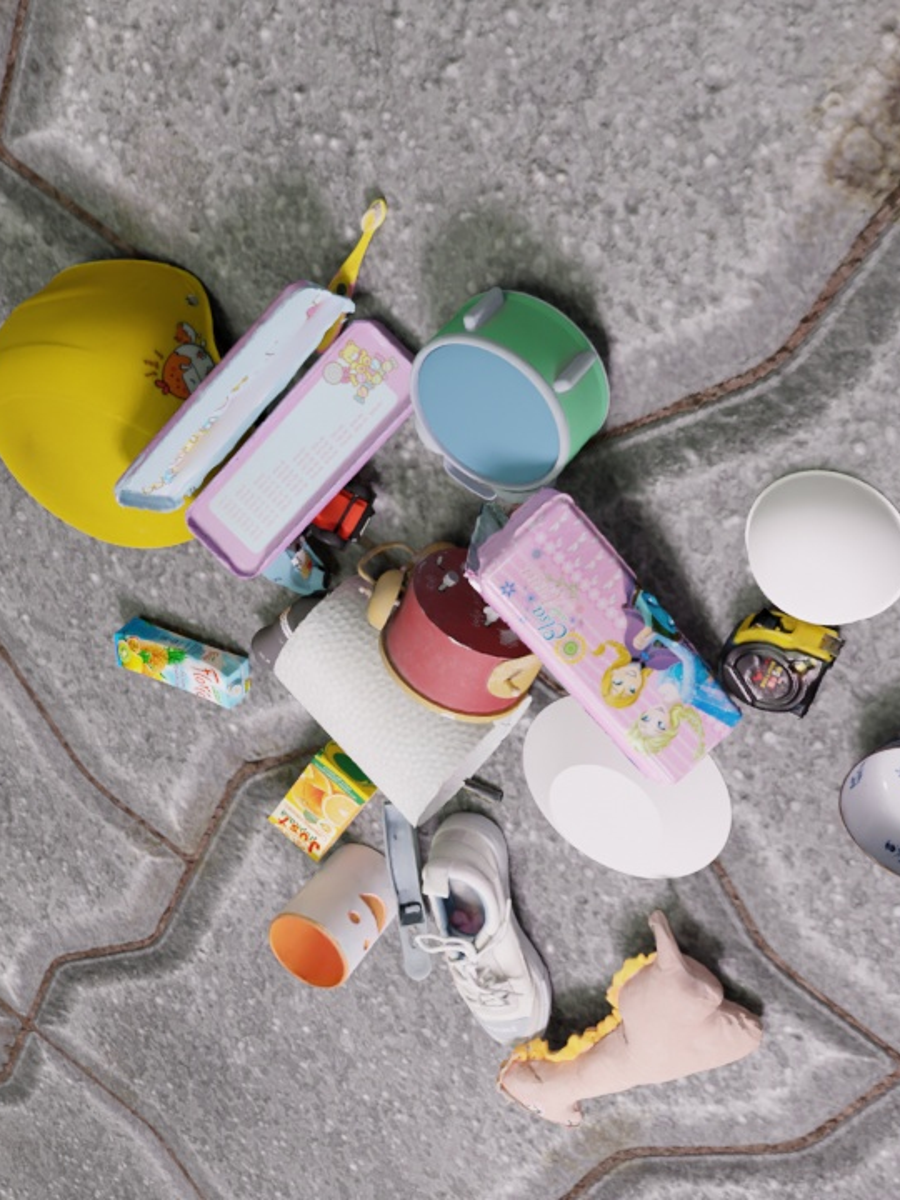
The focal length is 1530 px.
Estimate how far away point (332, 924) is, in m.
1.317
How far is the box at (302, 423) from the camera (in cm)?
108.2
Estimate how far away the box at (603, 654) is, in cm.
105.4
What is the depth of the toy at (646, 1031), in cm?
127.6
